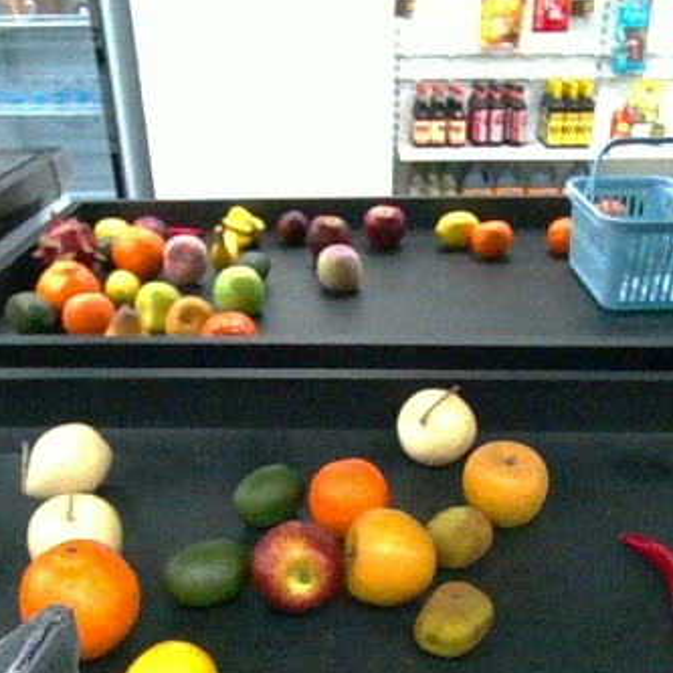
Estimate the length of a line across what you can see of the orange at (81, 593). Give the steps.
True span ~ 9.7 cm
Endpoints: (33, 560), (132, 628)
Span in the image = sqrt((132 - 33)**2 + (628 - 560)**2) = 120 px
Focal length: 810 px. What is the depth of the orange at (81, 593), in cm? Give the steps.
Depth = focal length * true span / span in the image = 810 * 9.7 / 120 = 65.5 cm
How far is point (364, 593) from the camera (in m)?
0.710
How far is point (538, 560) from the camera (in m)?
0.781
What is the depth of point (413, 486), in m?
0.900
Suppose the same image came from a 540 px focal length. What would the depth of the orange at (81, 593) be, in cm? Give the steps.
Depth = focal length * true span / span in the image = 540 * 9.7 / 120 = 43.6 cm
